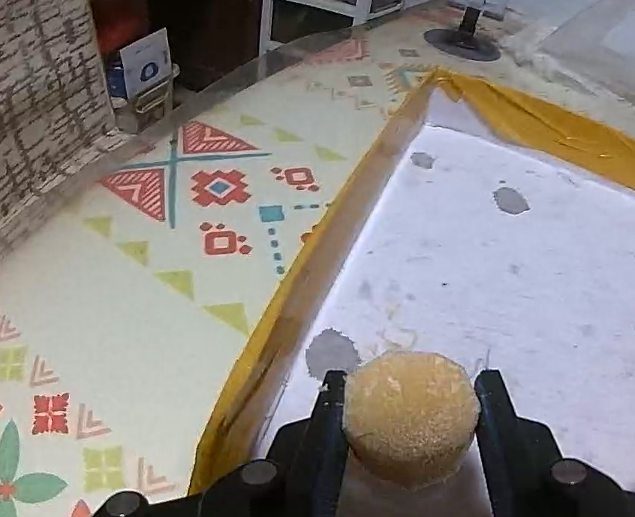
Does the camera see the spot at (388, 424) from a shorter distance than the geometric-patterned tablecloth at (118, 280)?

yep

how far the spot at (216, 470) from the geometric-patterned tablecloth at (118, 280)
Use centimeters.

approximately 11.5 cm

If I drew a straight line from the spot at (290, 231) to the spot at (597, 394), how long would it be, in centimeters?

approximately 16.3 cm

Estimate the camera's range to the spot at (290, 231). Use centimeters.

approximately 22.7 cm

